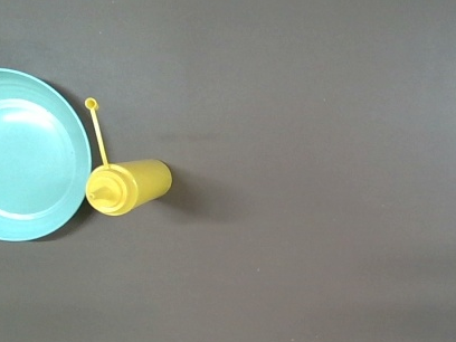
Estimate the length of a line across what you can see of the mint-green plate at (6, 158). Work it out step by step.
Physical size ≈ 19.7 cm
Edge pixels: (5, 69), (5, 239)
Size in the image = 239 − 69 = 170 px
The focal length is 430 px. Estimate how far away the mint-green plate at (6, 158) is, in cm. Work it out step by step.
Distance = focal length × physical size ÷ size in the image = 430 × 19.7 ÷ 170 = 49.8 cm
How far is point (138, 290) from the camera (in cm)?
55.6
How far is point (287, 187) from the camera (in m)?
0.53
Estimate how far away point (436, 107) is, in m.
0.52
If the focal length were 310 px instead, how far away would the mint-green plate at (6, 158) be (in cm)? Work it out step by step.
Distance = focal length × physical size ÷ size in the image = 310 × 19.7 ÷ 170 = 35.9 cm
